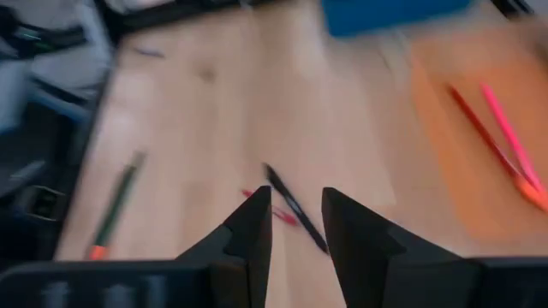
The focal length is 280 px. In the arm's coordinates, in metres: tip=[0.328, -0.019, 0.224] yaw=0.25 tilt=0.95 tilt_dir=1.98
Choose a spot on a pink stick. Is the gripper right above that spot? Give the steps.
Pink stick: pixel (506, 128)
Where the gripper would land: (331, 283)
Error right in the picture ≈ 0.233 m
Error up in the picture ≈ 0.165 m
Picture right, in the arm's axes = (cos(yaw), sin(yaw)) = (cos(0.25), sin(0.25)) = (0.969, 0.247)
Picture up, in the arm's axes = (-sin(yaw), cos(yaw)) = (-0.247, 0.969)
Move = error right × picture right + error up × picture up = 0.233 × (0.969, 0.247) + 0.165 × (-0.247, 0.969) = (0.185, 0.217) m
Goal = tip + move = (0.328, -0.019) + (0.185, 0.217) = (0.513, 0.198) m
Length of the move = √(0.185² + 0.217²) = 0.285 m
Lined up (within 0.02 m)? 0.285 ≥ 0.02, so no
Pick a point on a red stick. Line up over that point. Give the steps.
Red stick: pixel (278, 215)
Where the gripper would land: (331, 283)
Error right in the picture ≈ -0.057 m
Error up in the picture ≈ 0.081 m
Picture right, in the arm's axes = (cos(yaw), sin(yaw)) = (cos(0.25), sin(0.25)) = (0.969, 0.247)
Picture up, in the arm's axes = (-sin(yaw), cos(yaw)) = (-0.247, 0.969)
Move = error right × picture right + error up × picture up = -0.057 × (0.969, 0.247) + 0.081 × (-0.247, 0.969) = (-0.075, 0.064) m
Goal = tip + move = (0.328, -0.019) + (-0.075, 0.064) = (0.253, 0.045) m
Length of the move = √((-0.075)² + 0.064²) = 0.099 m
Lined up already (within 0.02 m)? 0.099 ≥ 0.02, so no
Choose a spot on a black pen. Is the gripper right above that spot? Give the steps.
Black pen: pixel (295, 208)
Where the gripper would land: (331, 283)
Error right in the picture ≈ -0.035 m
Error up in the picture ≈ 0.086 m
Picture right, in the arm's axes = (cos(yaw), sin(yaw)) = (cos(0.25), sin(0.25)) = (0.969, 0.247)
Picture up, in the arm's axes = (-sin(yaw), cos(yaw)) = (-0.247, 0.969)
Move = error right × picture right + error up × picture up = -0.035 × (0.969, 0.247) + 0.086 × (-0.247, 0.969) = (-0.055, 0.075) m
Goal = tip + move = (0.328, -0.019) + (-0.055, 0.075) = (0.273, 0.056) m
Length of the move = √((-0.055)² + 0.075²) = 0.093 m
Lined up (within 0.02 m)? 0.093 ≥ 0.02, so no
